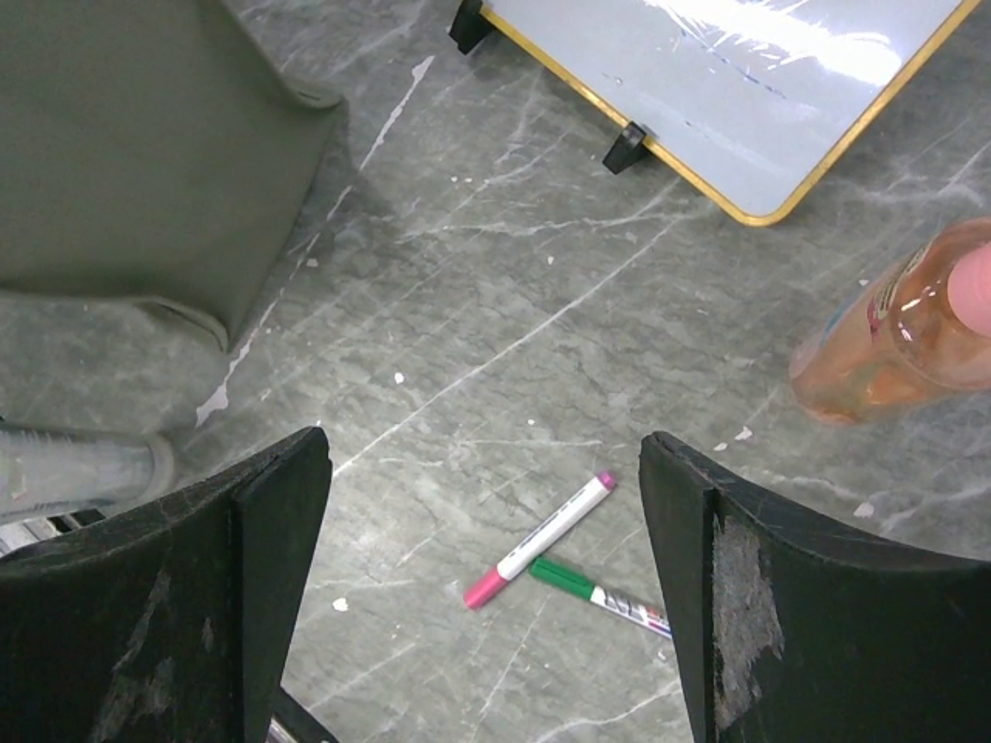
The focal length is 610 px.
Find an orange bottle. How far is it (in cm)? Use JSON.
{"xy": [909, 344], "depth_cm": 20.9}
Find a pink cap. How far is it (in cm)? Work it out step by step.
Pixel: (476, 596)
Opposite edges: (466, 606), (500, 575)
Size in the image = √((500 - 466)² + (606 - 575)²) = 46 px
Actual size ≈ 2.9 cm
Distance = focal length · actual size / size in the image = 610 · 2.9 / 46 = 38.5 cm
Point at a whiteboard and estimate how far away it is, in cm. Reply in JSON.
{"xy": [748, 92], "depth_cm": 33.5}
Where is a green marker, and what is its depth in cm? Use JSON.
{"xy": [545, 571], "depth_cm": 37.5}
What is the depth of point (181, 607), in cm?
7.5
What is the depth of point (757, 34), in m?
0.33
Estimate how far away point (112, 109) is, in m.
0.30
